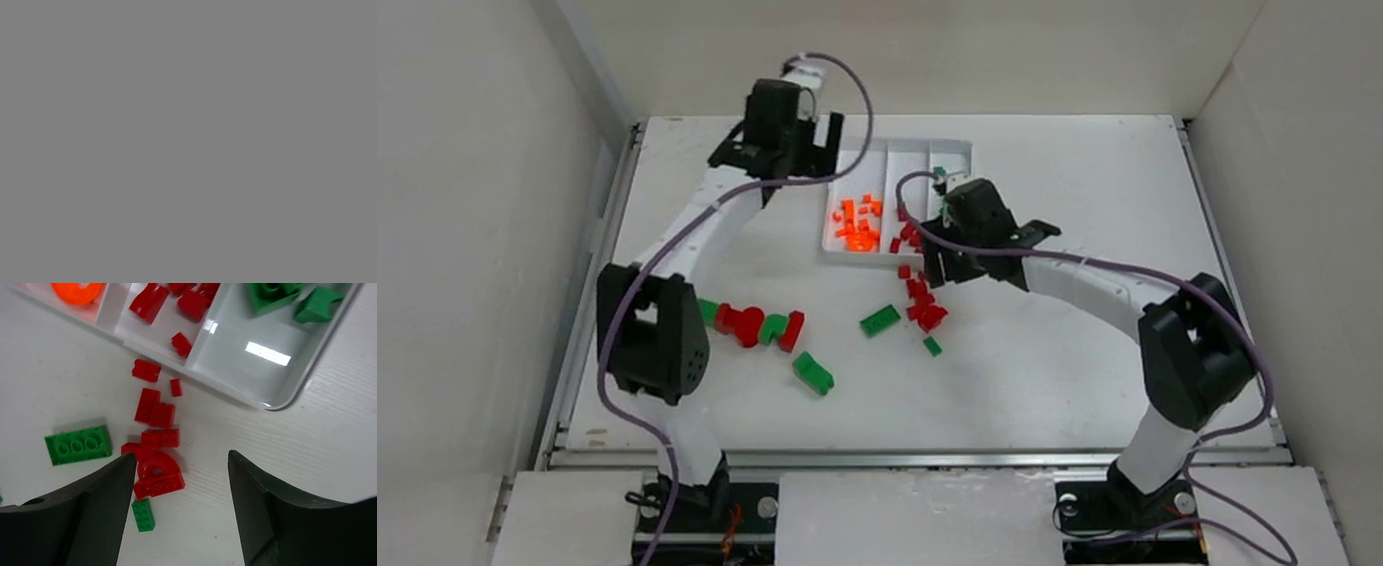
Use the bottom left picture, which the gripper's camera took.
[INFO] claw tip to the flat green brick located at (78, 444) distance: 5.3 inches
